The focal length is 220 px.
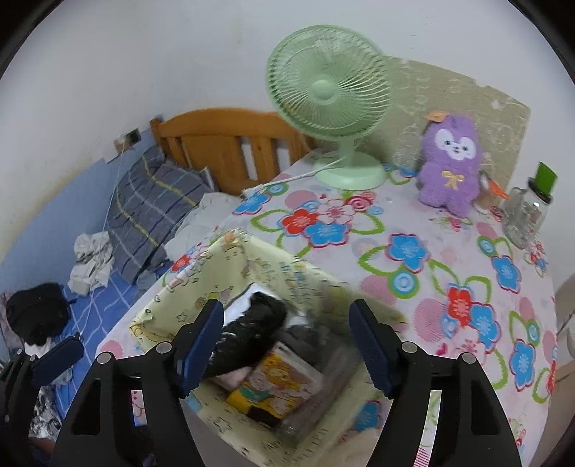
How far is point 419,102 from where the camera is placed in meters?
0.356

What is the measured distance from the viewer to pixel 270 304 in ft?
0.643

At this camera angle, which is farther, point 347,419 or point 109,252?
point 109,252

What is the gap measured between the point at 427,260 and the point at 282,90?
37.1cm

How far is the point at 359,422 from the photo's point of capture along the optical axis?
0.547ft

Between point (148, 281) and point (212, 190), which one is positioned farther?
point (212, 190)

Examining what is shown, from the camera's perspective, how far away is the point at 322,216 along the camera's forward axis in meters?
0.390

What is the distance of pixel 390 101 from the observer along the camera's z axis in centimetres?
26.7

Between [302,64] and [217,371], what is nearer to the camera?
[217,371]

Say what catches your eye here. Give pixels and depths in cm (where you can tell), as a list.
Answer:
- box [230, 273]: 25.2 cm
- cartoon pouch [277, 384]: 15.0 cm
- floral tablecloth [413, 259]: 30.1 cm
- bottle [528, 212]
- bed [104, 298]: 68.4 cm
- fan [327, 90]: 26.9 cm

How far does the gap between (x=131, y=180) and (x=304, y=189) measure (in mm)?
936

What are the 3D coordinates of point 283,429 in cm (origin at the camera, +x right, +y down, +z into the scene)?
(-0.2, 16.1, 14.5)

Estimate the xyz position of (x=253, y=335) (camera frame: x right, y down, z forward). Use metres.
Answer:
(-0.028, 0.076, 0.176)

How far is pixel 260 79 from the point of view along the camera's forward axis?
1.713ft

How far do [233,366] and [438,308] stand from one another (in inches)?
10.34

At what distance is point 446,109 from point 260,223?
48.9cm

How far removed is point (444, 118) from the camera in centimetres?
31.7

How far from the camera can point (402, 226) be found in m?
0.350
